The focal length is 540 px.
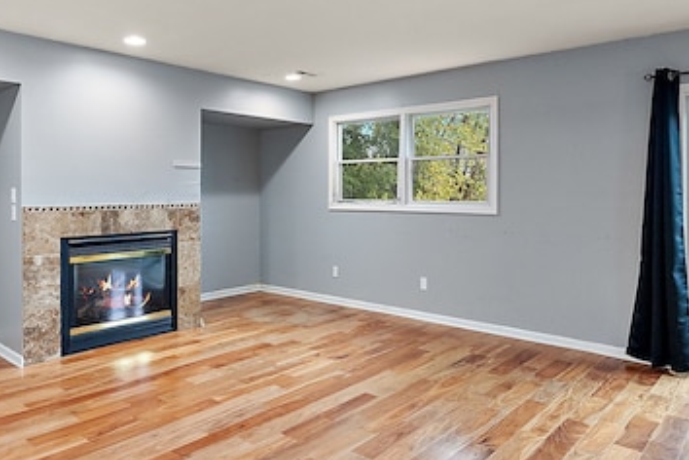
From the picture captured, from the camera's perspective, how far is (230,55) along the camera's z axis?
462cm

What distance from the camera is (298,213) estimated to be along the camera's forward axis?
6632 millimetres

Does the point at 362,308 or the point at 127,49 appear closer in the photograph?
the point at 127,49

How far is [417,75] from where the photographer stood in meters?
5.51

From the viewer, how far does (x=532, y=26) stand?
3.90 meters

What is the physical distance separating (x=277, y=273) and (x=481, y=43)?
385 cm

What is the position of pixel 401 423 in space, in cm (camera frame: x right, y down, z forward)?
(31, 107, 317)

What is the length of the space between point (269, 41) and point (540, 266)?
2984 millimetres

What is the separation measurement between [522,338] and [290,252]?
2.95 m

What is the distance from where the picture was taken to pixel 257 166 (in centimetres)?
705

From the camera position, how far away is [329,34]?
4.02 m

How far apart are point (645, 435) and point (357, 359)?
1.94 meters

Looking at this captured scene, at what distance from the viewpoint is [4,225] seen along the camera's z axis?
4.18m

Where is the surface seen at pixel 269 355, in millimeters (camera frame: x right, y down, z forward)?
(-606, 976, 4353)

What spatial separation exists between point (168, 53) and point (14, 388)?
2.83 meters

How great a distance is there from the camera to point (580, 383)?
389 centimetres

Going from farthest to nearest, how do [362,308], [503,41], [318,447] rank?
[362,308] > [503,41] > [318,447]

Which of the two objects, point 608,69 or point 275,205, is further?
point 275,205

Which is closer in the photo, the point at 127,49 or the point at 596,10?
the point at 596,10

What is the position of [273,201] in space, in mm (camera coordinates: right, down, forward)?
(-930, -384, 6906)

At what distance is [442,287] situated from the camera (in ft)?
17.8

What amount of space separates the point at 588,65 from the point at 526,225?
56.4 inches

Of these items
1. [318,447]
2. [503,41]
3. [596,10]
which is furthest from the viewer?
[503,41]
